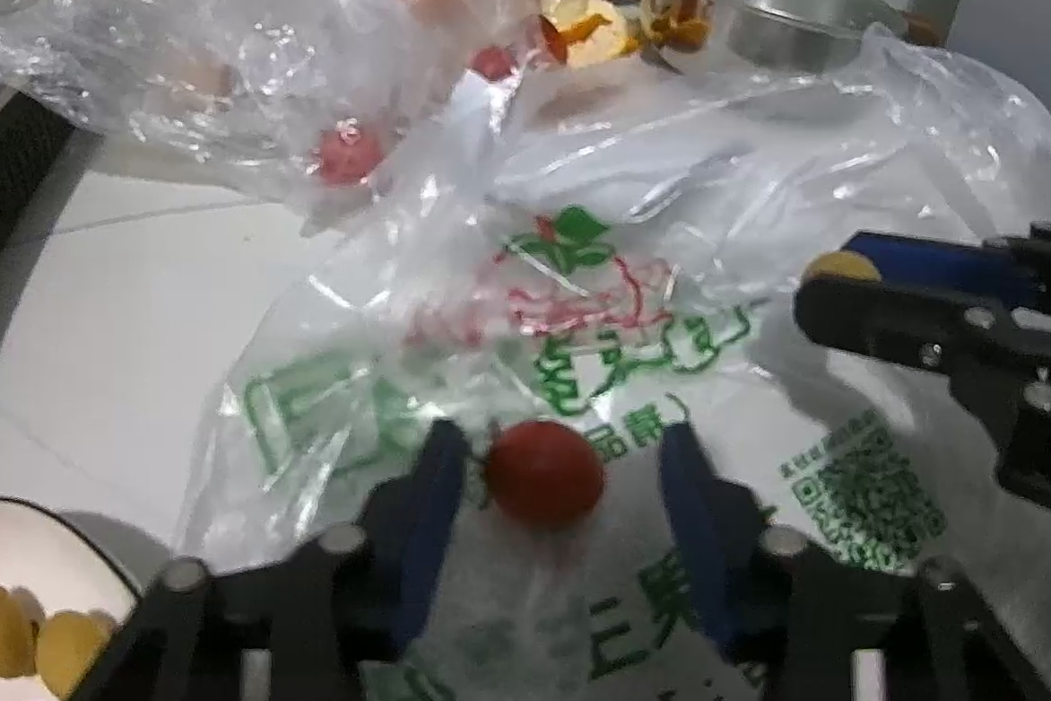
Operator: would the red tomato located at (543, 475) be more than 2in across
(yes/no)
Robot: no
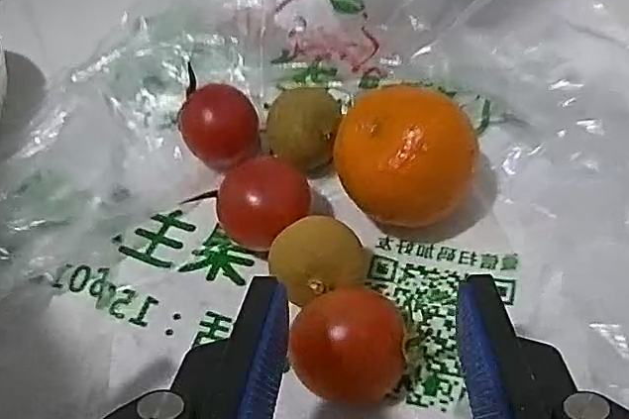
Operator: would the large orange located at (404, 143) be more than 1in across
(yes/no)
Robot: yes
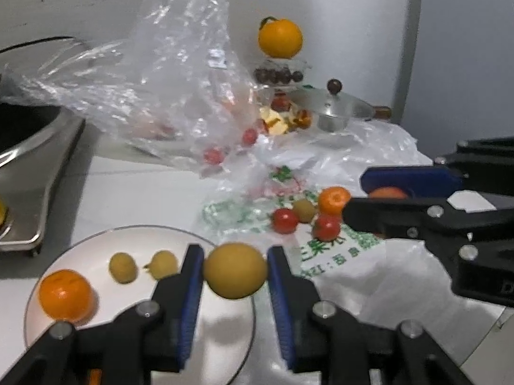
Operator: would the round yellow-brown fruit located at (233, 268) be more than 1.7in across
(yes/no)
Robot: no
